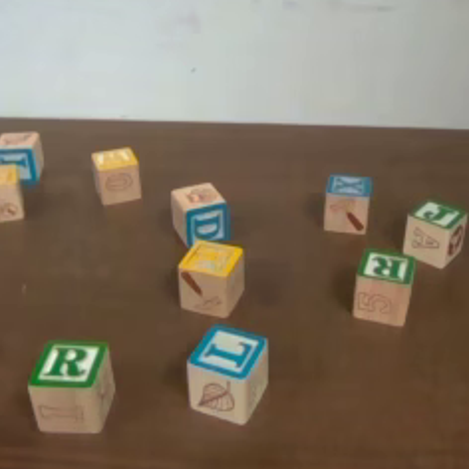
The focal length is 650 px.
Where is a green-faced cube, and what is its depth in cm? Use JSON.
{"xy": [72, 378], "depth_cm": 29.6}
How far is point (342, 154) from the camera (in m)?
0.593
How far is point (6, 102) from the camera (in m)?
0.639
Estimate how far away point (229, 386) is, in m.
0.304
